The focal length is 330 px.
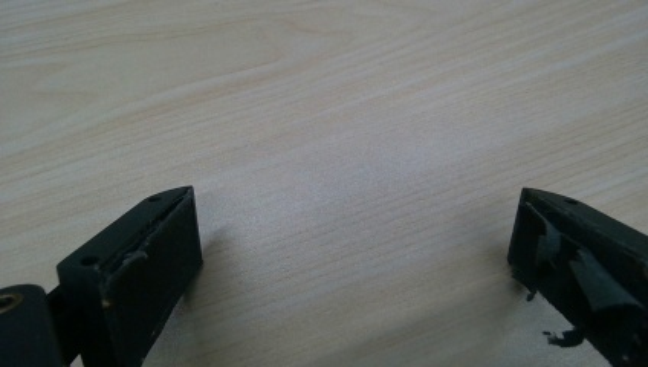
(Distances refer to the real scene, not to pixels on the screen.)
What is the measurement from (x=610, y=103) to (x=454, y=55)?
59 mm

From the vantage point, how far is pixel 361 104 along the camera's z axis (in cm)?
12.4

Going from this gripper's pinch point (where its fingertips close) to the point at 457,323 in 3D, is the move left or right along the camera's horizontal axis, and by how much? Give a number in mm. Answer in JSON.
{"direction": "right", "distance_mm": 27}

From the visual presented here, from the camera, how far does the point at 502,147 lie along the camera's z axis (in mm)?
115

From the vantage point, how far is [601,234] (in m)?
0.063

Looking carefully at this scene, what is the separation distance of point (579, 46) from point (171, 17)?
6.90 inches

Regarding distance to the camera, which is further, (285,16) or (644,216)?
(285,16)

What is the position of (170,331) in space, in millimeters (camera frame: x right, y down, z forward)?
(-43, 41, 91)

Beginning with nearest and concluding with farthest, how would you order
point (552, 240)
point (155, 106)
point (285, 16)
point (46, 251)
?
point (552, 240), point (46, 251), point (155, 106), point (285, 16)

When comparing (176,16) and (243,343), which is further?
(176,16)

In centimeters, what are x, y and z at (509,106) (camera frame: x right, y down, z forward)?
(6.9, -2.9, 12.3)

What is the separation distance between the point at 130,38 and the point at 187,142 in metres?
0.064

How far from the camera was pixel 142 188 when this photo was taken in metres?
0.111

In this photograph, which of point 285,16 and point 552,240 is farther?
point 285,16

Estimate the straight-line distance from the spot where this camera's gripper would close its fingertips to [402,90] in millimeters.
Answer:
49

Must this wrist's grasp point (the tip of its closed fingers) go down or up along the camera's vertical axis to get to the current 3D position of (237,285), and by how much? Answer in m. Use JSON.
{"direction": "down", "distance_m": 0.022}

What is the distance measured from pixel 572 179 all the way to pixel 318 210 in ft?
0.278

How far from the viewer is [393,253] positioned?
0.100m

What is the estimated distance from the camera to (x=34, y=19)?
148mm

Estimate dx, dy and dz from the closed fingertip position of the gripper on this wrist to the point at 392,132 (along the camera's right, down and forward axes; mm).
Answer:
(15, -26, 5)

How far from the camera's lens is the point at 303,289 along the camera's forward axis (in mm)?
95

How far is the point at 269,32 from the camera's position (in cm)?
14.2

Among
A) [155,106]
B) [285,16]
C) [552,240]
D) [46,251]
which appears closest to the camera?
[552,240]

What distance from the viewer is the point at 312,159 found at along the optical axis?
11.4cm

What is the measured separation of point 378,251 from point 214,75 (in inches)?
3.67

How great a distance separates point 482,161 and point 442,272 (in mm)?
42

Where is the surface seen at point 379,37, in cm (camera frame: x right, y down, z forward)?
(2.4, -6.2, 14.0)
